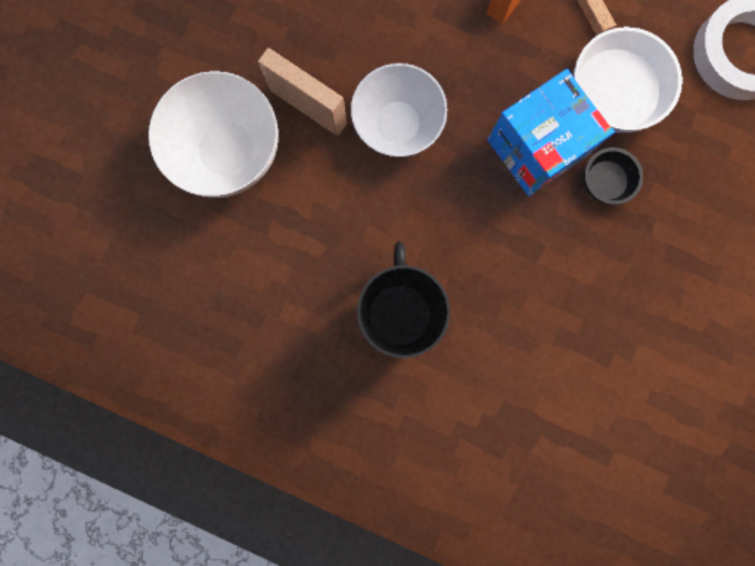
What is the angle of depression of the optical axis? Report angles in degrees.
Roughly 85 deg

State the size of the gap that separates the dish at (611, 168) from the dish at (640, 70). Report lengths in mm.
Roughly 18 mm

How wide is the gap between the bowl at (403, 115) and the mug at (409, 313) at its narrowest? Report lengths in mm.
Roughly 97 mm

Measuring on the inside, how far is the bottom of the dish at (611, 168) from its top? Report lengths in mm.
Roughly 18 mm

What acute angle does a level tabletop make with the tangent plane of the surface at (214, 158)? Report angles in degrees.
Roughly 0 deg

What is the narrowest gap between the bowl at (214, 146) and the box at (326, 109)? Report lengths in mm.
Roughly 18 mm

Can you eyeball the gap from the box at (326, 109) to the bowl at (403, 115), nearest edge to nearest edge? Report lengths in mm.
Roughly 7 mm

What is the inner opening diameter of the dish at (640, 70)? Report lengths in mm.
Roughly 110 mm

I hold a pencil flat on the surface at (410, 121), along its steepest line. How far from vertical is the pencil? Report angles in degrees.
Roughly 89 deg

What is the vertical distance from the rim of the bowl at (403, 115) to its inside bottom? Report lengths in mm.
Roughly 37 mm

